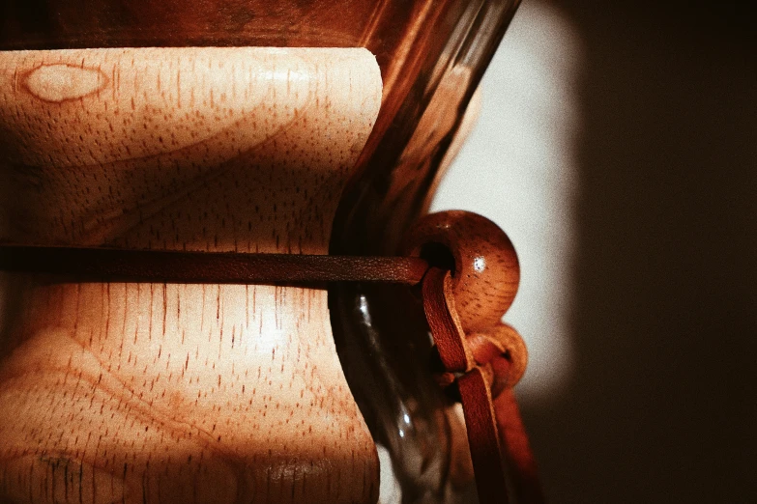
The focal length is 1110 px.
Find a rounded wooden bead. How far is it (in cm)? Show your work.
Position in the image: (470, 263)
Opposite edges: (434, 213), (504, 314)
Size in pixels = sqrt((504 - 434)**2 + (314 - 213)**2) = 123 px
Actual size ~ 2.0 cm
Depth = focal length * actual size / size in pixels = 1110 * 2.0 / 123 = 18.0 cm
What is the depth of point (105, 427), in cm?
14.9
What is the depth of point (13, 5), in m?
0.152
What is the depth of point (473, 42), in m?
0.172
